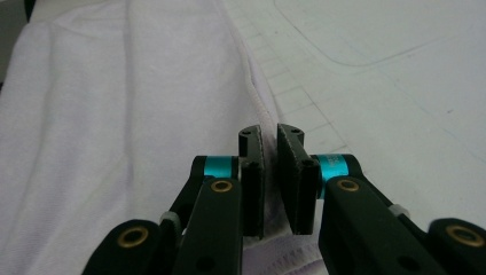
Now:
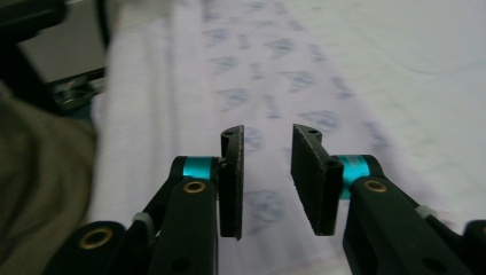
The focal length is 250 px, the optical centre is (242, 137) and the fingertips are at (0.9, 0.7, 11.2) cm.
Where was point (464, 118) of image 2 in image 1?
[384, 117]
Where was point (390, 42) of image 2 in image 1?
[319, 31]
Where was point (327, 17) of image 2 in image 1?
[259, 4]
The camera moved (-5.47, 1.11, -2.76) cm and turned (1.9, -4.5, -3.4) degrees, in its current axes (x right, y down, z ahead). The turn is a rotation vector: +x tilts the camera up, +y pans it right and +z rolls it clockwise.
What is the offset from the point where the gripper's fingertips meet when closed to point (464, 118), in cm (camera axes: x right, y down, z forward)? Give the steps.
Same point in image 1: (384, 117)
Lens distortion: small
Corrected for the turn = (384, 117) rotated by (-1.9, 4.5, 3.4) degrees = (412, 134)
Disparity in x = 412 - 464 = -52 px
Pixels from centre = 412 - 242 = 170 px
Depth = (focal length * move right - pixels from centre * move ahead) / disparity = (250 * (-5.47) - 170 * (-2.76)) / (-52) = (-1367.5 - (-469.2)) / (-52) = -898.3 / (-52) = 17.3 cm
Right of the camera = (x - centre x) * depth / focal length = (464 - 242) * 17.3 / 250 = 15.4 cm
Down from the camera = (y - centre y) * depth / focal length = (118 - 137) * 17.3 / 250 = -1.3 cm
Offset = (right, down, depth) - fingertips = (15.4, -1.3, 17.3) - (0.9, 0.7, 11.2) = (14.5, -2.0, 6.1) cm
Between the fingers? no
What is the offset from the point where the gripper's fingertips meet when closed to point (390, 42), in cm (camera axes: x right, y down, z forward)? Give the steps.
Same point in image 1: (319, 31)
Lens distortion: small
Corrected for the turn = (319, 31) rotated by (-1.9, 4.5, 3.4) degrees = (346, 43)
Disparity in x = 346 - 390 = -44 px
Pixels from centre = 346 - 242 = 104 px
Depth = (focal length * move right - pixels from centre * move ahead) / disparity = (250 * (-5.47) - 104 * (-2.76)) / (-44) = (-1367.5 - (-287.04)) / (-44) = -1080.46 / (-44) = 24.6 cm
Right of the camera = (x - centre x) * depth / focal length = (390 - 242) * 24.6 / 250 = 14.6 cm
Down from the camera = (y - centre y) * depth / focal length = (42 - 137) * 24.6 / 250 = -9.3 cm
Offset = (right, down, depth) - fingertips = (14.6, -9.3, 24.6) - (0.9, 0.7, 11.2) = (13.7, -10.0, 13.4) cm
Between the fingers? no
